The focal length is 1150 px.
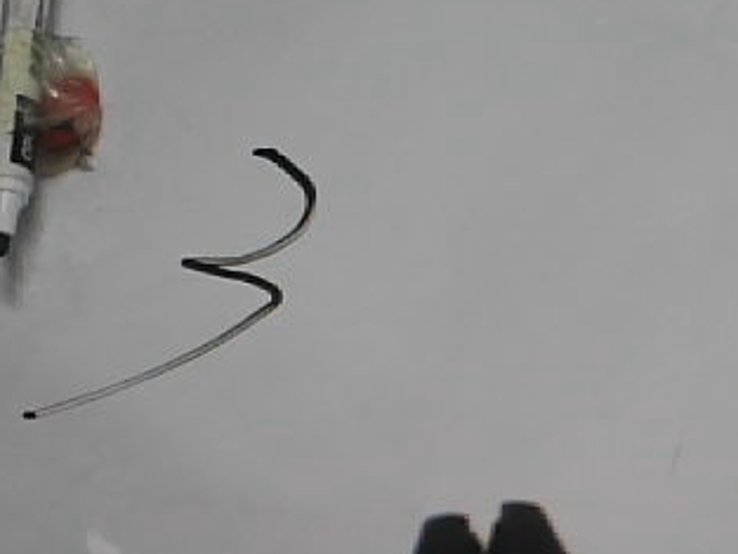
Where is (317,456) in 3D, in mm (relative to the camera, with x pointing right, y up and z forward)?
(-14, -50, 324)

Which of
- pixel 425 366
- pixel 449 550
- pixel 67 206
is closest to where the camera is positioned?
pixel 449 550

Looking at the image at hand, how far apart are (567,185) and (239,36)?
0.462 feet

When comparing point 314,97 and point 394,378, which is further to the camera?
point 314,97

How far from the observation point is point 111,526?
33.6 cm

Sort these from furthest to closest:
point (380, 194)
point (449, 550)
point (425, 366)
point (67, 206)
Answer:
point (67, 206), point (380, 194), point (425, 366), point (449, 550)

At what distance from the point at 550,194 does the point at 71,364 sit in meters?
0.16

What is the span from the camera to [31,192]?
1.354ft

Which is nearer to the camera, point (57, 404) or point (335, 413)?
point (335, 413)

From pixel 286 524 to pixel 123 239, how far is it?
12.0 centimetres

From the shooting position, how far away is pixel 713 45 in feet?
1.10

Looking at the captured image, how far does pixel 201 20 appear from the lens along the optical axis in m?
0.42

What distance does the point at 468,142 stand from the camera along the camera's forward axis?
35.4 centimetres

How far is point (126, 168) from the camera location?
0.40m

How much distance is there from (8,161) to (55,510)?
11.6cm

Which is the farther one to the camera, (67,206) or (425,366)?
(67,206)

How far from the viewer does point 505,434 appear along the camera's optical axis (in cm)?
30.6

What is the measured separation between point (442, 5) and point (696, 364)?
0.15 metres

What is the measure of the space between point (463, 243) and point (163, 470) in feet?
0.35

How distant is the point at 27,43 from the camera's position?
1.361 ft

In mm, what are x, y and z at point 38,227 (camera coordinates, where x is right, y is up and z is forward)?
(-110, 17, 404)

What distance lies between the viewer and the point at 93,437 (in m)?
0.35

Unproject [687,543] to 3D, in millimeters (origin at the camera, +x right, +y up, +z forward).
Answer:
(78, -65, 276)
